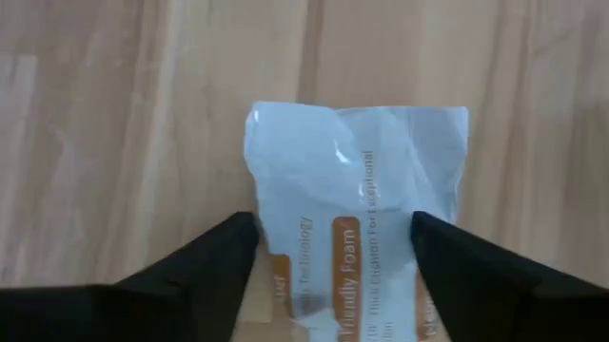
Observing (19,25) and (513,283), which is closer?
(513,283)

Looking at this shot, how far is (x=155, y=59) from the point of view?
98mm

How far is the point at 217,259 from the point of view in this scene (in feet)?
0.239

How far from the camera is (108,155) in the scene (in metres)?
0.095

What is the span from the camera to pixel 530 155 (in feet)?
0.350

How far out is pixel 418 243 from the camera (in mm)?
99

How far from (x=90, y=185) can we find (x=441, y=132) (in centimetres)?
11.4

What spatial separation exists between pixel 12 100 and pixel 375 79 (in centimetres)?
11.4

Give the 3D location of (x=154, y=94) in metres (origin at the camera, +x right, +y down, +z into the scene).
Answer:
(-0.048, -0.025, 0.097)

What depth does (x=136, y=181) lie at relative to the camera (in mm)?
96

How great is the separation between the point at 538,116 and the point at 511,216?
0.120 feet

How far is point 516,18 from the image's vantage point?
108 mm

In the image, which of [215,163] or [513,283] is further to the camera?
[215,163]

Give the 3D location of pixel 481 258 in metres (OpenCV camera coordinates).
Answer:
(0.040, 0.020, 0.070)

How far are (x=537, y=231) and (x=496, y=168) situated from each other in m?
0.026

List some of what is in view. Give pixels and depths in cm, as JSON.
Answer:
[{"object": "flat white wrapper", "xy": [357, 218], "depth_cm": 9.7}]

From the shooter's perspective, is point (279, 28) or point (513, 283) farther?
point (279, 28)

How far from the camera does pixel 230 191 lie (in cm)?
9.8
